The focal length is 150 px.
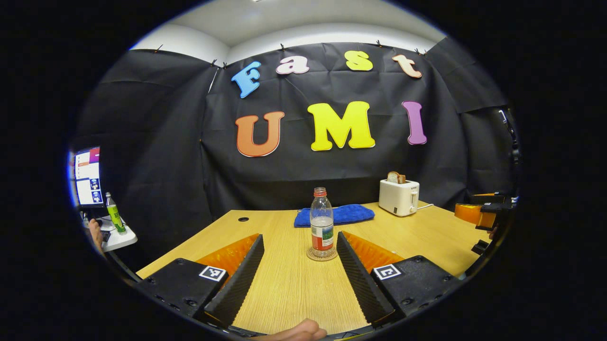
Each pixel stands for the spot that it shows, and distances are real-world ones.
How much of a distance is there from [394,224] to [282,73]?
3.781 feet

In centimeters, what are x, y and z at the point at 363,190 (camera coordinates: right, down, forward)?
(33.2, 11.2, 76.9)

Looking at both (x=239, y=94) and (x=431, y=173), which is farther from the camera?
(x=239, y=94)

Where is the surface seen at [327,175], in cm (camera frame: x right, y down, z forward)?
(12.7, 2.0, 76.5)

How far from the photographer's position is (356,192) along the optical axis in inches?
30.50

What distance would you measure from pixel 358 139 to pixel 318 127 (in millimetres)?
223

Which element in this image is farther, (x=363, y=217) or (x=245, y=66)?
(x=245, y=66)

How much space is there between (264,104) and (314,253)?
905 mm

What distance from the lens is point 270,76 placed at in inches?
31.95

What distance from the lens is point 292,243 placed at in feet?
1.444

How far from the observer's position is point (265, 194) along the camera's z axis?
2.652 feet

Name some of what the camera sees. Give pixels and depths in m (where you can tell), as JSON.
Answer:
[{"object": "monitor", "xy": [87, 177]}, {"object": "clear water bottle", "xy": [321, 222]}, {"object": "round coaster", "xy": [322, 254], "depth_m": 0.347}, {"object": "wooden table", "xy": [284, 283], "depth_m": 0.248}, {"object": "green bottle", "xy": [113, 213]}, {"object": "white toaster", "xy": [398, 196], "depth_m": 0.543}]

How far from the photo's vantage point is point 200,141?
2.527 ft

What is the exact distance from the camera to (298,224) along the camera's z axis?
0.566 metres

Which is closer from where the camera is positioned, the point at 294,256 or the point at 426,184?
the point at 294,256

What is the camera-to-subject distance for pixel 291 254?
0.377m

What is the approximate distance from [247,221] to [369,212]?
21.51 inches

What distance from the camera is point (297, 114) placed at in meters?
0.795
